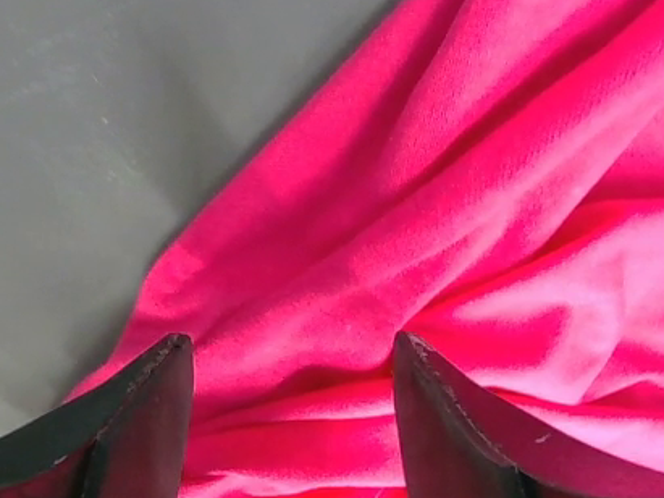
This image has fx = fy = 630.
Q1. I'd like the distance from the camera to the surface at x=264, y=92.
Options: 13.9 cm | 26.6 cm
A1. 13.9 cm

Q2. When you look at this picture and think about how far things are from the camera, which would you say is nearer, the surface at x=472, y=472 or the pink cloth at pixel x=537, y=170?
Options: the pink cloth at pixel x=537, y=170 | the surface at x=472, y=472
A2. the surface at x=472, y=472

Q3. What's the distance between the pink cloth at pixel x=537, y=170 and the surface at x=170, y=380?
Options: 8.7 cm | 4.2 cm
A3. 8.7 cm

Q4. How long would a straight line from the surface at x=78, y=228 to the surface at x=189, y=476 be?
Options: 3.8 cm | 7.4 cm | 1.9 cm
A4. 7.4 cm

